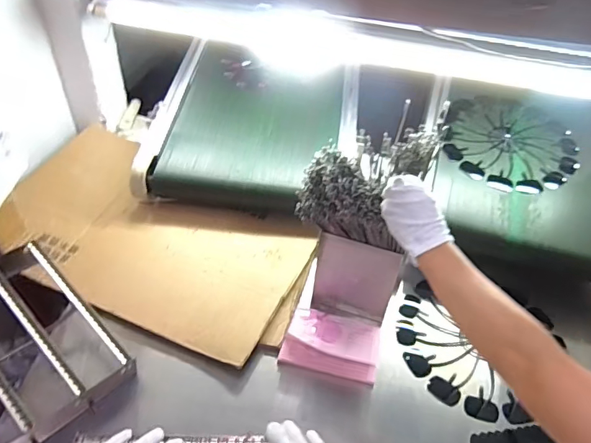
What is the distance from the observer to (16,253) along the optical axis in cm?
86.8

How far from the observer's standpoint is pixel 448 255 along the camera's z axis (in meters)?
0.578

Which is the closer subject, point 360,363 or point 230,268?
point 360,363

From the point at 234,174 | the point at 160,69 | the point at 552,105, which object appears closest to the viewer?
the point at 234,174

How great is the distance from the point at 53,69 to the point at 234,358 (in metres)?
0.799

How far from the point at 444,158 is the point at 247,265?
50.8 cm

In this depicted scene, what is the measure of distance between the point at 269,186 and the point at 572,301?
0.804 metres

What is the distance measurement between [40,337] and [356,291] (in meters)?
0.542

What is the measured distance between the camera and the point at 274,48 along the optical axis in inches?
52.60

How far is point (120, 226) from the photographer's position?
3.296 ft

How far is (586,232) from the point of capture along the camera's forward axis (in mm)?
929

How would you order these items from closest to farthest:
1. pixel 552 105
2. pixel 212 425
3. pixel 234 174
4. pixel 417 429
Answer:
pixel 417 429, pixel 212 425, pixel 234 174, pixel 552 105

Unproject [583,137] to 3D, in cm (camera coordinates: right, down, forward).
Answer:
(70.5, -20.6, 107.8)

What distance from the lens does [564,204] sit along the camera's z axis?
968 mm

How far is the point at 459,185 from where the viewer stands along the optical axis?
3.241 feet

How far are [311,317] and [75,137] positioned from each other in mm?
761

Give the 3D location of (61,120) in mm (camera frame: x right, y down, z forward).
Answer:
(-556, -243, 1138)

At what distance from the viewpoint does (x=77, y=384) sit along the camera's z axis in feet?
2.298

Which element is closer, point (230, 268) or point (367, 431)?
point (230, 268)

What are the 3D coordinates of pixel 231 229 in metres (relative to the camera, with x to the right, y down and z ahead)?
(-0.139, 0.017, 1.023)

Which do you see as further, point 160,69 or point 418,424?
point 160,69

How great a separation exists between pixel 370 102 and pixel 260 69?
316 millimetres

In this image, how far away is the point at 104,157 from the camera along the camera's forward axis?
1.196 metres
